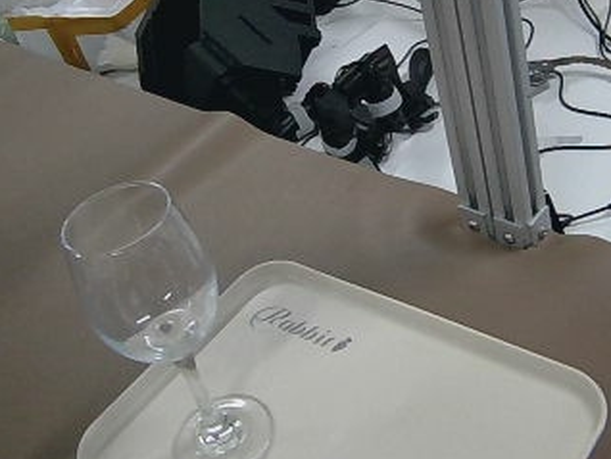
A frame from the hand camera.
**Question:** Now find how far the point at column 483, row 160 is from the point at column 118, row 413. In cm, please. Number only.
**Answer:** 32

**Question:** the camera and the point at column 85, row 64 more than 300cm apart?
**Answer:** No

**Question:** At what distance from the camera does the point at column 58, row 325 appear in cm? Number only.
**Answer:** 76

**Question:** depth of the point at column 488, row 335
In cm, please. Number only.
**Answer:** 63

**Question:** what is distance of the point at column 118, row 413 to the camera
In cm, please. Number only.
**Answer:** 66

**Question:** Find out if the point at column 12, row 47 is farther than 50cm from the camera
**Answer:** Yes

